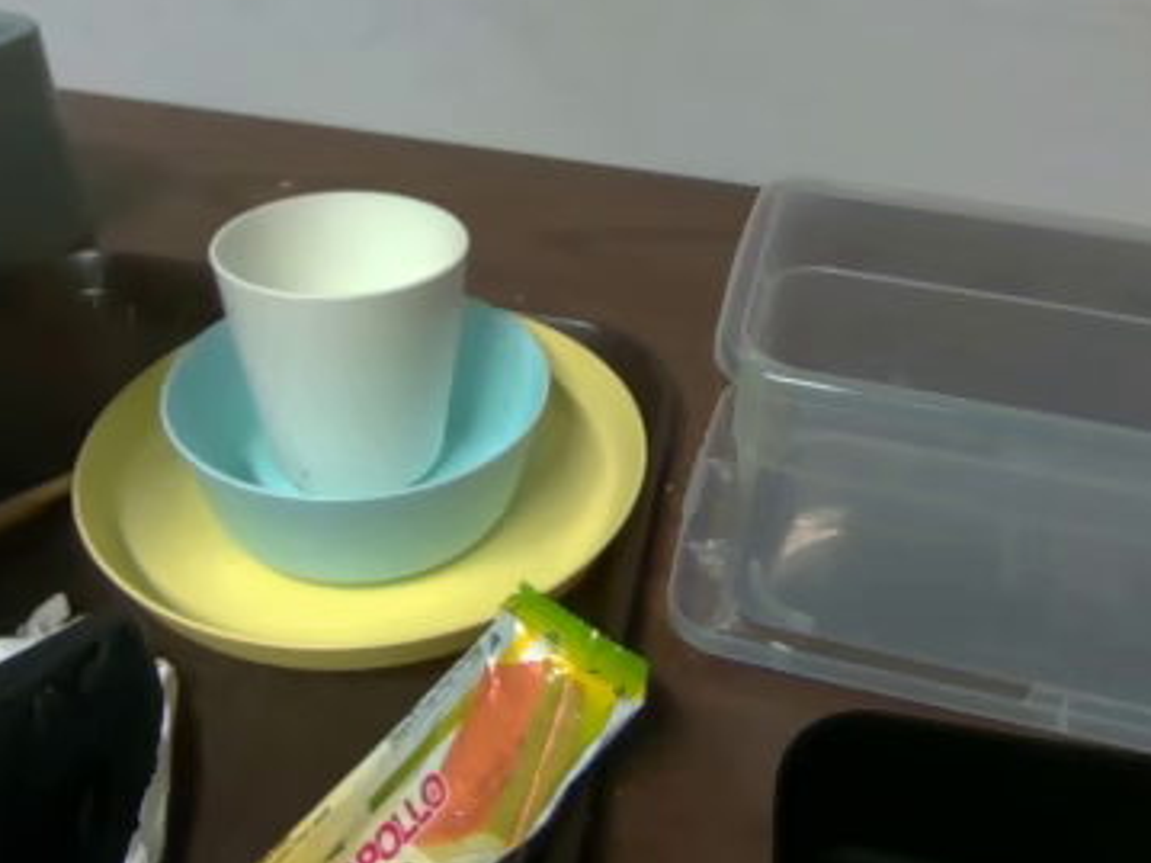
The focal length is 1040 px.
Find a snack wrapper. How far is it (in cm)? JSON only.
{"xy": [453, 790], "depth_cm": 24.7}
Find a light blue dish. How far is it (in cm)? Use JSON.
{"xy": [325, 540], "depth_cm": 30.1}
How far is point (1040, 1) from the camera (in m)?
0.533
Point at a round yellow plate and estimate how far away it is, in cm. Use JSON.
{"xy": [277, 620], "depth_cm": 30.1}
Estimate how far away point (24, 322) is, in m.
0.428
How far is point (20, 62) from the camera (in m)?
0.448
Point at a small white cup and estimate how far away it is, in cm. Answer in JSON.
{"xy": [341, 261], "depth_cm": 34.5}
